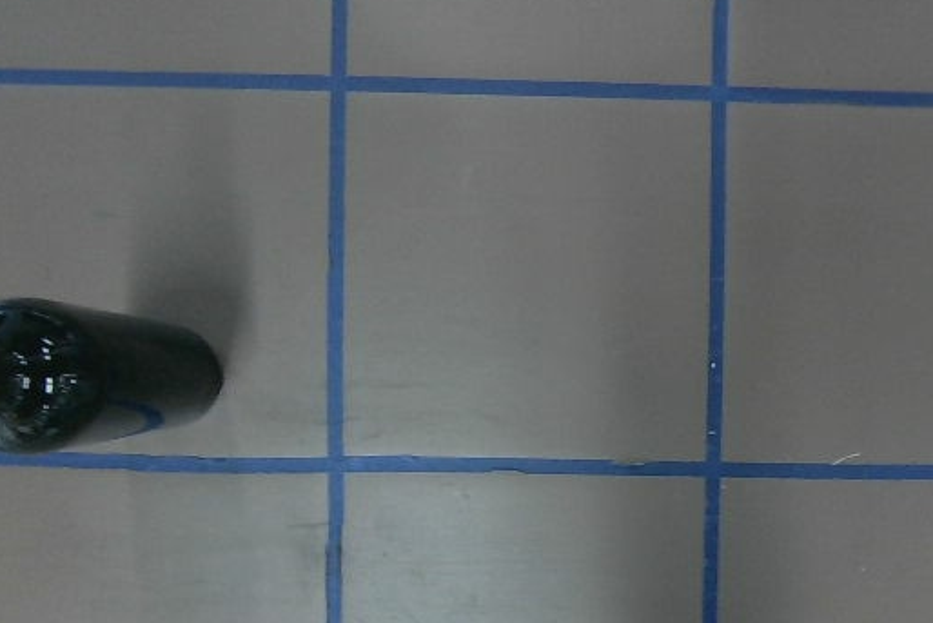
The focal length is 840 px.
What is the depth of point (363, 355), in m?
0.53
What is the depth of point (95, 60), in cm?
52.4
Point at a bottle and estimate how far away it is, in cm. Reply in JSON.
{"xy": [57, 375], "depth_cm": 37.2}
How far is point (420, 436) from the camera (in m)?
0.54
